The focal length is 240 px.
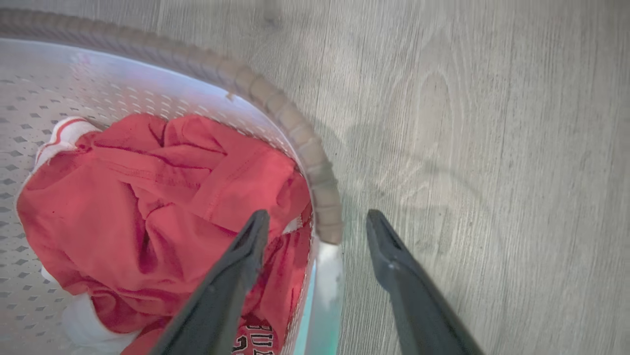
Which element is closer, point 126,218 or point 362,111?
point 126,218

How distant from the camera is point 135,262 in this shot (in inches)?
6.97

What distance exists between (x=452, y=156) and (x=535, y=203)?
0.322 feet

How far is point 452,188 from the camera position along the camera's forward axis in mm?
248

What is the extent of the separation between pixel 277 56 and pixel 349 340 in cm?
31.2

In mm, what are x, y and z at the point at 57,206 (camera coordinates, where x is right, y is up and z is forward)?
(-198, -23, 181)

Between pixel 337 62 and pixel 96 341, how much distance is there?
0.33m

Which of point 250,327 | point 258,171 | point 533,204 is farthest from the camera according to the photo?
point 533,204

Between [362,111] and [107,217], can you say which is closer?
[107,217]

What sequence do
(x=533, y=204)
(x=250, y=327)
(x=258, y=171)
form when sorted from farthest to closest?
(x=533, y=204), (x=250, y=327), (x=258, y=171)

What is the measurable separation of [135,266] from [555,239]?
387 millimetres

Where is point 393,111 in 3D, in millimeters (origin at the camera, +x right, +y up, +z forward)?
(86, 69, 257)

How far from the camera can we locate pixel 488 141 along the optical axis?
0.25 metres

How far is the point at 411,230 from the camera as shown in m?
0.25

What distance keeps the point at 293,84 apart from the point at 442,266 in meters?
0.25

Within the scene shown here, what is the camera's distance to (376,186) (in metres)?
0.25

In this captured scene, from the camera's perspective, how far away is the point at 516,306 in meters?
0.24

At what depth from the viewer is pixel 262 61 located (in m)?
0.27

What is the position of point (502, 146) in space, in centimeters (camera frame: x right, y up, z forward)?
(19.8, 3.2, 24.7)

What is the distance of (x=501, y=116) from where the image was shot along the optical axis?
0.25 m

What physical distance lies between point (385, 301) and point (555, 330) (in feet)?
0.59

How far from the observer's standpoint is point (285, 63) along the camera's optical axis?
0.27 m

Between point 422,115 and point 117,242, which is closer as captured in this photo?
point 117,242
